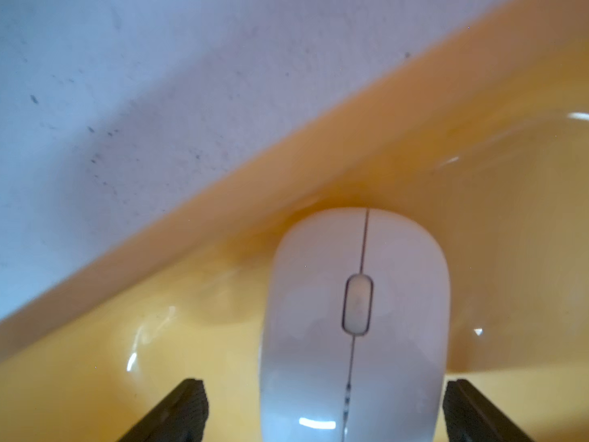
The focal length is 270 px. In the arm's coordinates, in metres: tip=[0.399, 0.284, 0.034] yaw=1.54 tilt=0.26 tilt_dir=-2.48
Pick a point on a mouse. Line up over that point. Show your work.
Mouse: at (353, 336)
Going straight down, the gripper lands at: (332, 396)
Error right in the image: about 0.007 m
Error up in the image: about 0.027 m
Image right, in the arm's axes = (cos(yaw), sin(yaw)) = (cos(1.54), sin(1.54)) = (0.031, 1.000)
Image up, in the arm's axes = (-sin(yaw), cos(yaw)) = (-1.000, 0.031)
Move = error right * image right + error up * image up = 0.007 * (0.031, 1.000) + 0.027 * (-1.000, 0.031) = (-0.027, 0.008) m
Goal = tip + move = (0.399, 0.284) + (-0.027, 0.008) = (0.372, 0.292) m
Distance to move = sqrt((-0.027)^2 + 0.008^2) = 0.028 m
Lined up already (within 0.02 m)? 0.028 >= 0.02, so no
